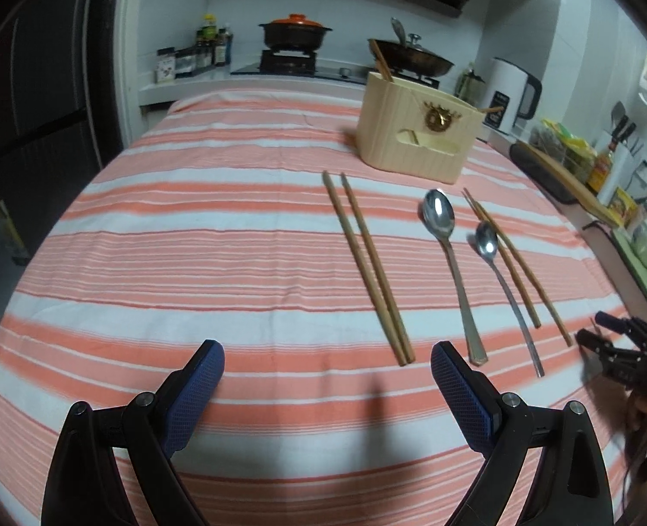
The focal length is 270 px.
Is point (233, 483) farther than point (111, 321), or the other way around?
point (111, 321)

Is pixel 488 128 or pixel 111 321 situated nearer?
pixel 111 321

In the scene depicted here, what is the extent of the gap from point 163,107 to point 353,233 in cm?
69.8

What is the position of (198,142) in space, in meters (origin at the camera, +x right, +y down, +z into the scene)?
(-0.195, -0.189, 0.352)

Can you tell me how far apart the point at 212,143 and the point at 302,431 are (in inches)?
15.25

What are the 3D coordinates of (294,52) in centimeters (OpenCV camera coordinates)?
(-10.1, -71.7, 69.7)

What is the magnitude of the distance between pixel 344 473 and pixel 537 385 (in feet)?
0.573

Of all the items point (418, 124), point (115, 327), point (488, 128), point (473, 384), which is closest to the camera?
point (473, 384)

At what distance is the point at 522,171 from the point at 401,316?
635 millimetres

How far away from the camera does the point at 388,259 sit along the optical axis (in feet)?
0.751

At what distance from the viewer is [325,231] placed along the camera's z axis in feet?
0.794

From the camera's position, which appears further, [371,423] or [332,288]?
[332,288]

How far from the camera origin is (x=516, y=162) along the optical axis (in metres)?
0.539

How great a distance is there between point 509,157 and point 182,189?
0.769m

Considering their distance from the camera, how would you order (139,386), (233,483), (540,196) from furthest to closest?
1. (540,196)
2. (139,386)
3. (233,483)

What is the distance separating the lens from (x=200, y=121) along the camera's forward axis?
1.384 ft

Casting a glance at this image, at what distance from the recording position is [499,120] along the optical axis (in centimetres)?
60.5

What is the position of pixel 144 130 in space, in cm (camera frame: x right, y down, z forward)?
(-51.6, -38.6, 56.9)

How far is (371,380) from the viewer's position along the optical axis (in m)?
0.152

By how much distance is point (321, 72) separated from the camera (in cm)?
70.1

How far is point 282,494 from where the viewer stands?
0.097 meters

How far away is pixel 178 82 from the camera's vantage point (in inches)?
20.97

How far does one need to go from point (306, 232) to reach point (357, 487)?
0.201m
